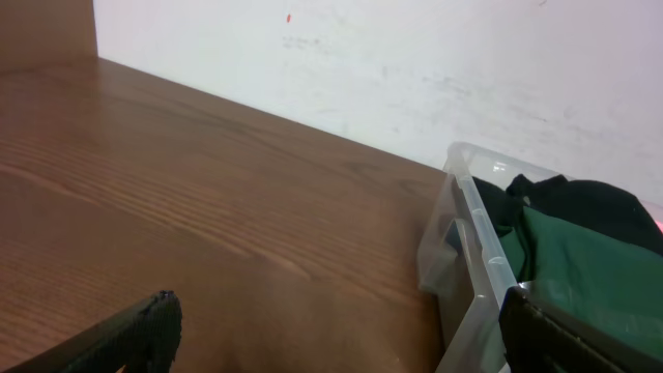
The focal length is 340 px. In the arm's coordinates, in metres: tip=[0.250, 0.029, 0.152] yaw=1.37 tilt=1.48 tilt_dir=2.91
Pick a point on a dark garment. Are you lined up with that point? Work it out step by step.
Dark garment: at (597, 206)
Spot straight below the gripper: below the image
Error right in the image ≈ 0.250 m
Error up in the image ≈ 0.180 m
Image right, in the arm's axes = (cos(yaw), sin(yaw)) = (cos(1.37), sin(1.37)) = (0.199, 0.980)
Image up, in the arm's axes = (-sin(yaw), cos(yaw)) = (-0.980, 0.199)
Move = error right × image right + error up × image up = 0.250 × (0.199, 0.980) + 0.180 × (-0.980, 0.199) = (-0.127, 0.281) m
Target = tip + move = (0.250, 0.029) + (-0.127, 0.281) = (0.123, 0.310) m
Distance to move = √((-0.127)² + 0.281²) = 0.308 m
Lined up (within 0.02 m)? 0.308 ≥ 0.02, so no
